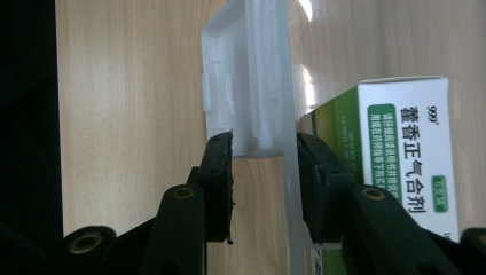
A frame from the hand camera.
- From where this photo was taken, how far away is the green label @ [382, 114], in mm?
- Approx. 80 mm.
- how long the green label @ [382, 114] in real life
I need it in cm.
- Approx. 2.7 cm.
